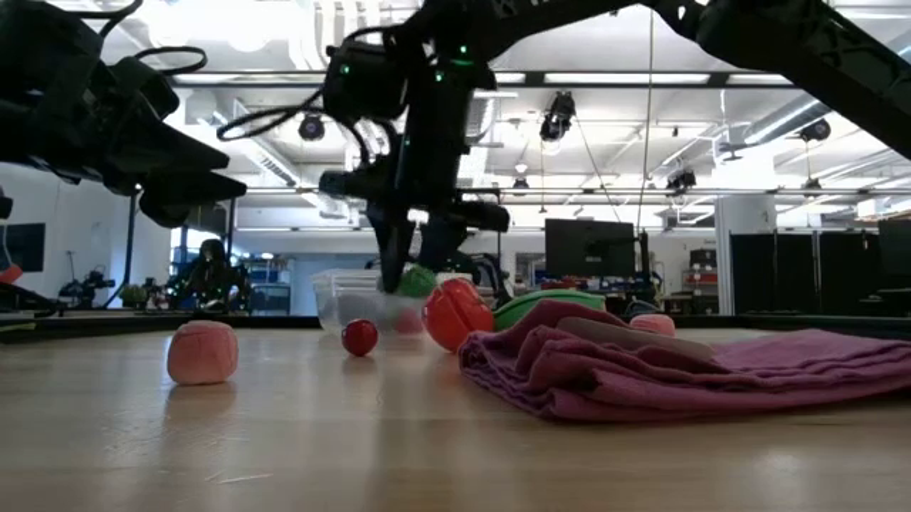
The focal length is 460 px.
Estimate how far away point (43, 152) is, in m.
0.37
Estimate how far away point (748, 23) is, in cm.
38.6
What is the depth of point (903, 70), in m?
0.37
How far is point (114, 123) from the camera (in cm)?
34.5
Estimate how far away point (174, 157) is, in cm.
36.6
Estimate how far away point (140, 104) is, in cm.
35.9
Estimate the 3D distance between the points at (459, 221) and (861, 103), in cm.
35.2
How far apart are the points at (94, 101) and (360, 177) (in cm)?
19.4
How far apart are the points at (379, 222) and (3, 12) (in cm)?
36.5
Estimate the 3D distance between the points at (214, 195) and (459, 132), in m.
0.23
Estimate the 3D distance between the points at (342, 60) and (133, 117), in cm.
17.2
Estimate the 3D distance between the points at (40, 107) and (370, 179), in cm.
21.8
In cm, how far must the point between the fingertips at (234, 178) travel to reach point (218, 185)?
3.2
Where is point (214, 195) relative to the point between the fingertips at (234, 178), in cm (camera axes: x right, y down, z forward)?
-2.7, 1.3, 1.8
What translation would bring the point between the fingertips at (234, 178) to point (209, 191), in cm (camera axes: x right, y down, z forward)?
-3.1, 0.8, 1.9
